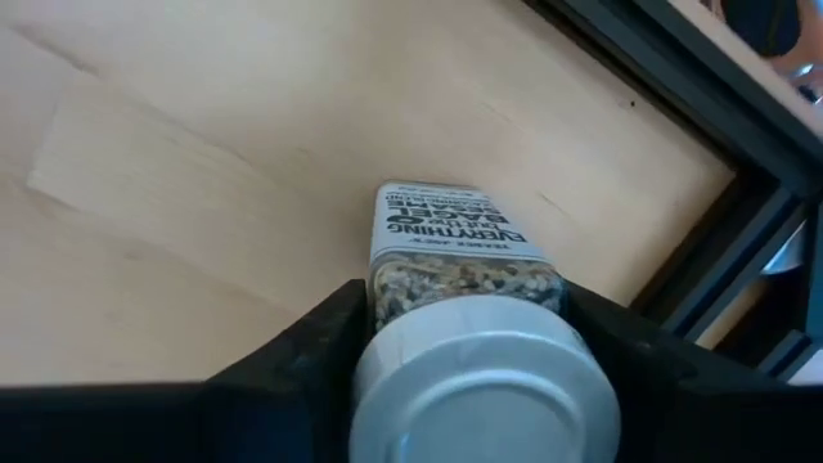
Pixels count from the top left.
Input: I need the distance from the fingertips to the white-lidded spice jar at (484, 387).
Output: 1.9 inches
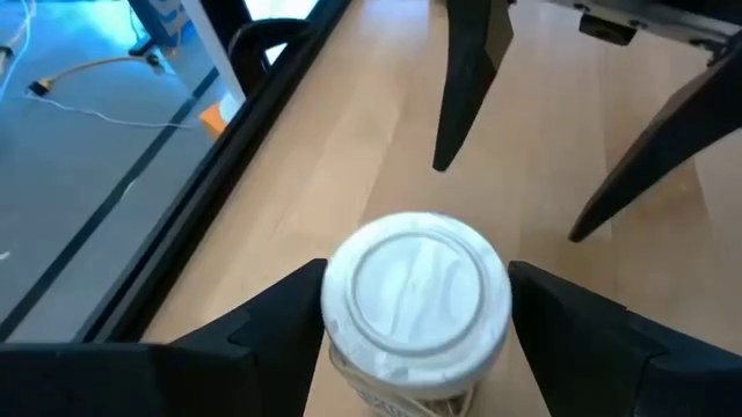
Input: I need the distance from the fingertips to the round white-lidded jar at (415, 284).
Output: 0.9 inches
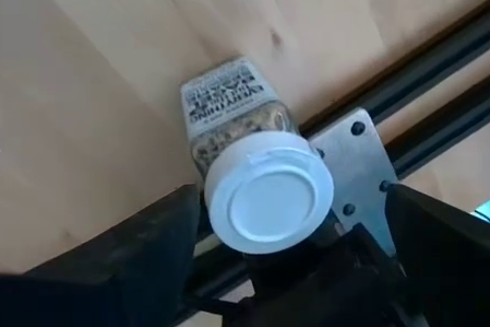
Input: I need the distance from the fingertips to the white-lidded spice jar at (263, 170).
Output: 0.6 inches
